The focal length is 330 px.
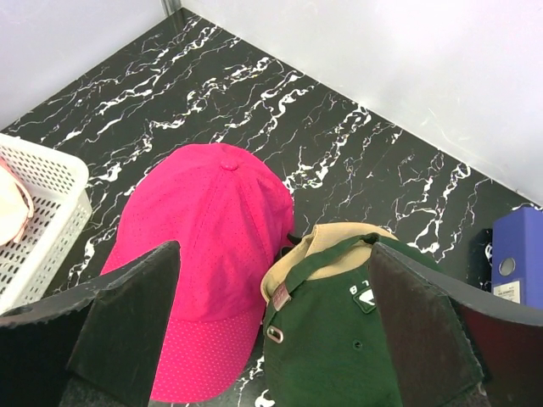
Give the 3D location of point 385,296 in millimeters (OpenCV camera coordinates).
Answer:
(42, 34, 126)

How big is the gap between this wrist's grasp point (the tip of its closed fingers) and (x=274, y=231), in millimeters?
169

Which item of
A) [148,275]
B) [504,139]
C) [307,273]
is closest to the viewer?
[148,275]

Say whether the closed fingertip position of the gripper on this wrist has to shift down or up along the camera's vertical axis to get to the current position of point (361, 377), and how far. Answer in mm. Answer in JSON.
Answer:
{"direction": "down", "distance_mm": 97}

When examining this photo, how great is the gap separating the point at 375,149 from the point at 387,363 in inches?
18.15

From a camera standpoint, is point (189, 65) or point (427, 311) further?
point (189, 65)

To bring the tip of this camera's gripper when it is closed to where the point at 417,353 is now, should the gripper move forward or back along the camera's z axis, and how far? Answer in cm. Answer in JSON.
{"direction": "back", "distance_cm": 5.1}

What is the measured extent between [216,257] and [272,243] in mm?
58

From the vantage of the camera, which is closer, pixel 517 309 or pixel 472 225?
pixel 517 309

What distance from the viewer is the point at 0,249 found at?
1.661 ft

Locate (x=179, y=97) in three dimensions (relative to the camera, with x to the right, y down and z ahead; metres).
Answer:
(-0.190, -0.218, 0.661)

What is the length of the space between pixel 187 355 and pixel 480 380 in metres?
0.277

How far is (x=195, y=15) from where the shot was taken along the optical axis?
2.541ft

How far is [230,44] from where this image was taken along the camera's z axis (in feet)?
2.403

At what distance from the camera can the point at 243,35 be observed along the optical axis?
0.732 m

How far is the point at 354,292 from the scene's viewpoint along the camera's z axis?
250 mm

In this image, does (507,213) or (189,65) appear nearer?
(507,213)

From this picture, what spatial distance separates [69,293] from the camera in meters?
0.089

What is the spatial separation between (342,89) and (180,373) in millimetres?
578

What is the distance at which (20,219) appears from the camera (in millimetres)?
499

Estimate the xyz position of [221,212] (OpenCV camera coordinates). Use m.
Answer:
(-0.045, 0.004, 0.280)

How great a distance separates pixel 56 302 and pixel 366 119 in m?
0.640

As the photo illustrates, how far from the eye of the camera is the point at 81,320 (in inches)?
2.99

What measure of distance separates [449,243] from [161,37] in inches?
28.48

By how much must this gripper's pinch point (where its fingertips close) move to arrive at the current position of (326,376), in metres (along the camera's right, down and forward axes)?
(0.039, 0.104, 0.090)

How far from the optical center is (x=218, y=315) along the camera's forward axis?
1.013ft

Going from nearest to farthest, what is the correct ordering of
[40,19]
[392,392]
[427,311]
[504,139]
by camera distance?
1. [427,311]
2. [392,392]
3. [504,139]
4. [40,19]
